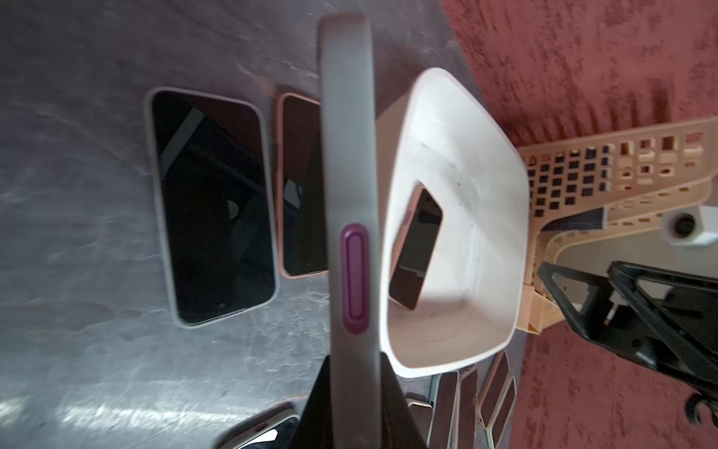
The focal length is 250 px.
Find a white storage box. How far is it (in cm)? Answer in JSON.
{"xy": [445, 147], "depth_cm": 38.1}
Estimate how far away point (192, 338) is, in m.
0.181
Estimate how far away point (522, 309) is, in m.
0.420
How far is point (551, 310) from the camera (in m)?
0.505
